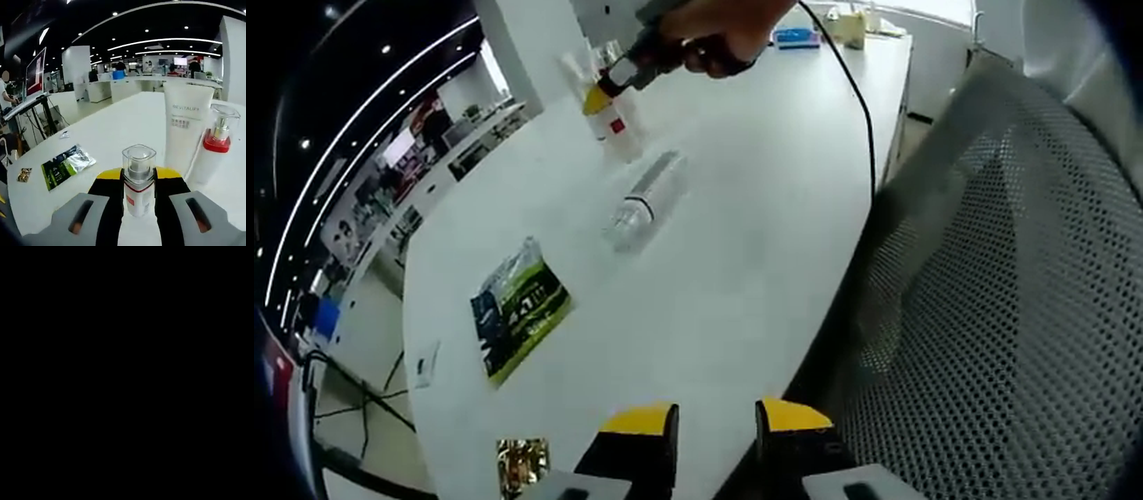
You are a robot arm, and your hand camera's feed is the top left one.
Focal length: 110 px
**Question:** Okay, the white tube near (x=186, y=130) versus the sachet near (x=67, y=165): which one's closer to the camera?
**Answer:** The white tube.

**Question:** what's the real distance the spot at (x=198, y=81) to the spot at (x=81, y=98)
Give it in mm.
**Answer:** 4220 mm.

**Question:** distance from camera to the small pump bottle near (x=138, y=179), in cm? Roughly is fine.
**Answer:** 9 cm.

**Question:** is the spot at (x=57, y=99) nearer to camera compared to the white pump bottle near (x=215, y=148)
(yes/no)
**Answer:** No.

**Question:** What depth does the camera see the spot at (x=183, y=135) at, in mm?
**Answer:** 111 mm.

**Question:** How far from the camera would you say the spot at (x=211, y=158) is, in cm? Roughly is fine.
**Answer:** 9 cm.

